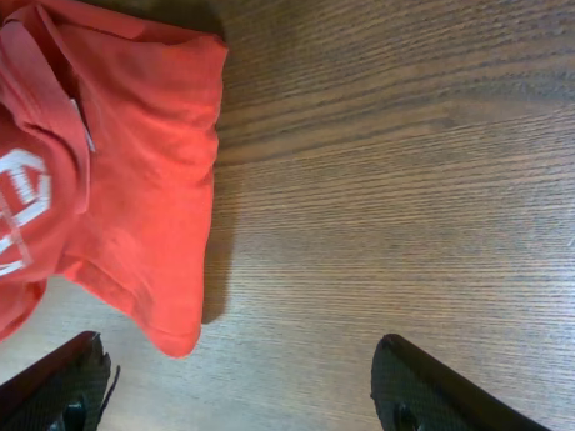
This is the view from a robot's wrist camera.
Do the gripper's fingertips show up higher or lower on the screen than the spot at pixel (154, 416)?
higher

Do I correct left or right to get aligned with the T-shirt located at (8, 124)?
left

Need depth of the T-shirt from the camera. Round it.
20 cm

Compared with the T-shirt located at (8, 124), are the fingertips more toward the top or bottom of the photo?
bottom

